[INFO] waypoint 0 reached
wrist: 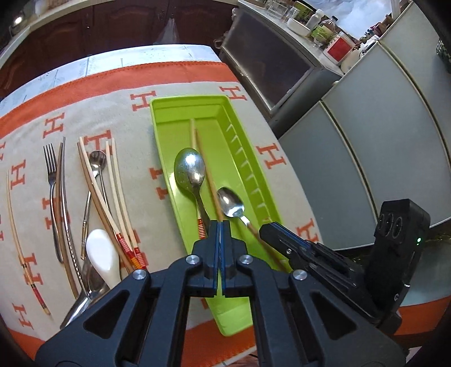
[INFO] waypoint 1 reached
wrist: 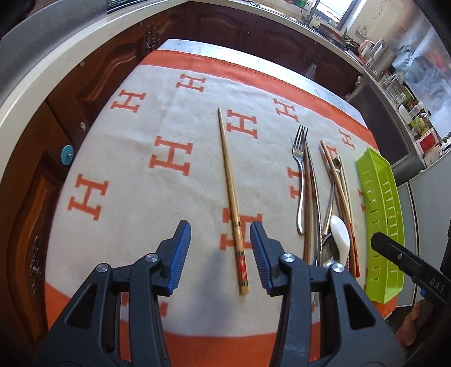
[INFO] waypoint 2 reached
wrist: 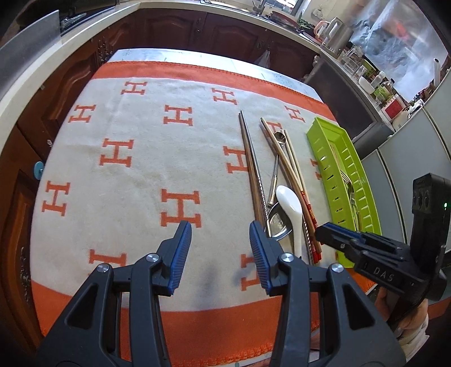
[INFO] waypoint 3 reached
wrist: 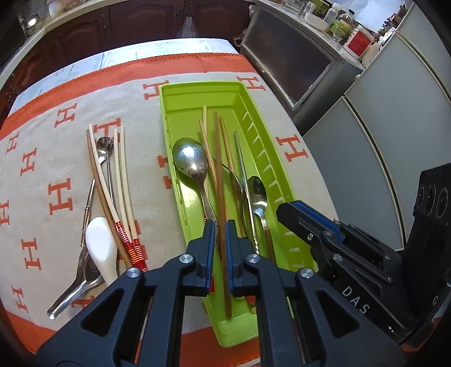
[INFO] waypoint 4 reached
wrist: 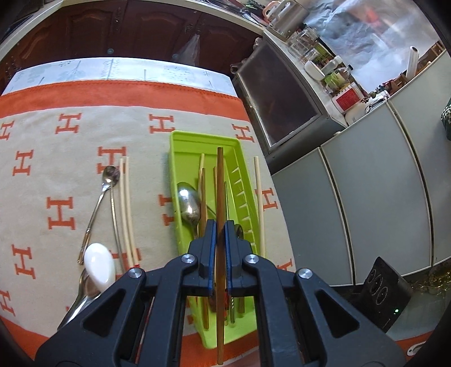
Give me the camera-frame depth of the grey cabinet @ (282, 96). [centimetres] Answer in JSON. {"value_cm": 67.6}
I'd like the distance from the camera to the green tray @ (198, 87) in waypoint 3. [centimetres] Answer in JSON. {"value_cm": 20.8}
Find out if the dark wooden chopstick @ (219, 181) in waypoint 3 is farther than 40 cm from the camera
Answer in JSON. {"value": false}
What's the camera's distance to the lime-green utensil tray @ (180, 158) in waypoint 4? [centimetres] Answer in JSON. {"value_cm": 27.2}
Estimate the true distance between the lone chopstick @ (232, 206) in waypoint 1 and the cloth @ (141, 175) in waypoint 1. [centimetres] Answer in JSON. {"value_cm": 10.2}
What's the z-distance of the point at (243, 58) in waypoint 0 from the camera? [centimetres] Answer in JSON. {"value_cm": 71.3}
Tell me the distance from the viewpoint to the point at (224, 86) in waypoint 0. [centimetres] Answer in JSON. {"value_cm": 32.0}
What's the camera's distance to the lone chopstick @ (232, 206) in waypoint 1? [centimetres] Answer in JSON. {"value_cm": 17.9}
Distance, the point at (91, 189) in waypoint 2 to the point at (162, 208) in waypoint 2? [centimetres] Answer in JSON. {"value_cm": 9.4}
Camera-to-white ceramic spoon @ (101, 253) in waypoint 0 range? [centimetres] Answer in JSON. {"value_cm": 14.1}
